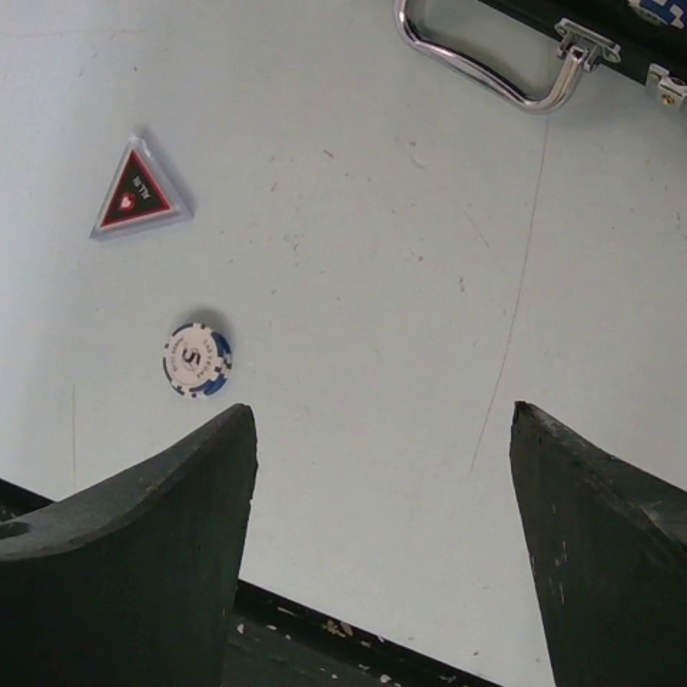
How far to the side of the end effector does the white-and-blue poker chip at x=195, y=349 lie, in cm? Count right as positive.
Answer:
-10.8
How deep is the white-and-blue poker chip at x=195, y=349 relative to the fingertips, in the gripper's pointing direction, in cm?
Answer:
14.1
